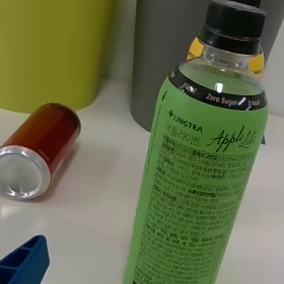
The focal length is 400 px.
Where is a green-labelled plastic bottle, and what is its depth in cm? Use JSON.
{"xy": [205, 176], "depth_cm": 20.9}
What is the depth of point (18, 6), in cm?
42.1
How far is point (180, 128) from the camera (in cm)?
20.2
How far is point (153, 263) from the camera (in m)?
0.240
